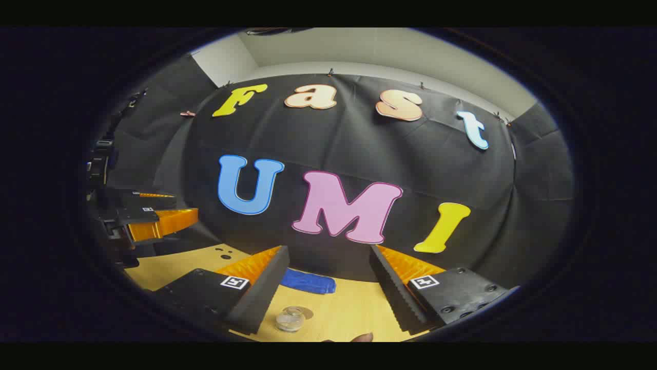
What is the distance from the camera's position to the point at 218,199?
60.2 cm

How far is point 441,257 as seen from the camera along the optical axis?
0.550 metres

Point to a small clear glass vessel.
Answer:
(290, 318)

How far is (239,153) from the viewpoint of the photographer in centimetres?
58.3

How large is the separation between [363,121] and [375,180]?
0.268m

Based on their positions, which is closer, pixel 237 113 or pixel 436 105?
pixel 436 105

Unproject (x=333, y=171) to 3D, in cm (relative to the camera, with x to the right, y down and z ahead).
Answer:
(1.6, -10.5, 55.2)

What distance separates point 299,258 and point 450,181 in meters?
0.772

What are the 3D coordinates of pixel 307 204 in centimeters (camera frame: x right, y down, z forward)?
(-7.8, 2.9, 57.3)

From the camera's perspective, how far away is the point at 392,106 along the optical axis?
487 millimetres

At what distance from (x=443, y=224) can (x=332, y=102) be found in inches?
30.04

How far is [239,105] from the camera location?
53.3cm

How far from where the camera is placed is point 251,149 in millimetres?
575

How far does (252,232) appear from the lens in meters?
0.634

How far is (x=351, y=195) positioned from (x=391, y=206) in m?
0.156

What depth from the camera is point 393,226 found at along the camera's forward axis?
21.84 inches
